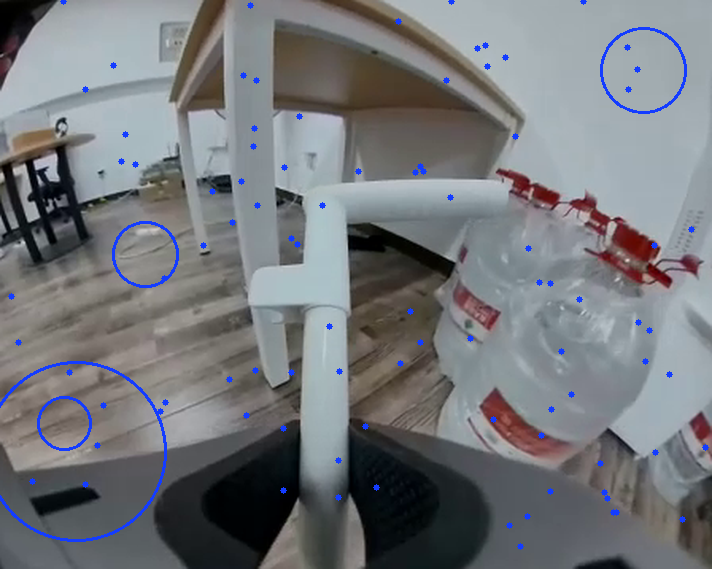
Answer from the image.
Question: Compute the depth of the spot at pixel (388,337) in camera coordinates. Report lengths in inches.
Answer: Roughly 28.9in from the viewpoint.

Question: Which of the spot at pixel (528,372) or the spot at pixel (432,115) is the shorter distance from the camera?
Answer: Going with the spot at pixel (528,372).

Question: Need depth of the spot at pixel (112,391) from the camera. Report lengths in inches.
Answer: 15.5in from the camera.

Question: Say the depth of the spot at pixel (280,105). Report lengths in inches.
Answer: The camera is 39.1in from the spot at pixel (280,105).

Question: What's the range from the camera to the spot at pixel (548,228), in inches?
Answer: It's 15.7in away.

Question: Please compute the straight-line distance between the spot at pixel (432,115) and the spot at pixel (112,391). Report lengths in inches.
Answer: Around 58.5in.

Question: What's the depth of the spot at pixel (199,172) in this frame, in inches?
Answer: About 105.6in from the camera.

